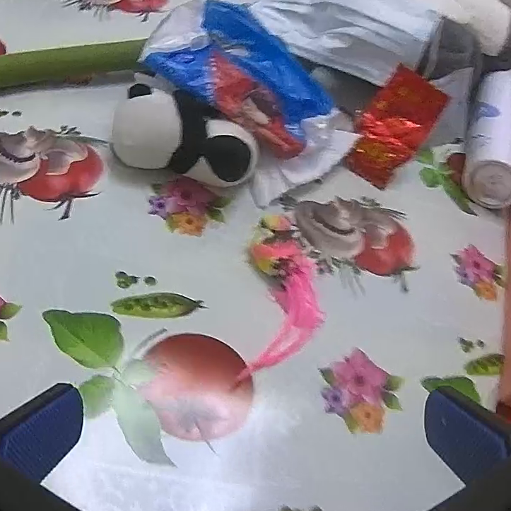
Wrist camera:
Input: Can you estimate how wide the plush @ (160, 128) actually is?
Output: Probably around 55 millimetres.
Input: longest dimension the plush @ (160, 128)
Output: close to 105 millimetres
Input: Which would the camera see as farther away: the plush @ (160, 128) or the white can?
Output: Farther: the white can
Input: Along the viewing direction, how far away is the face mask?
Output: It's roughly 419 millimetres from the lens.
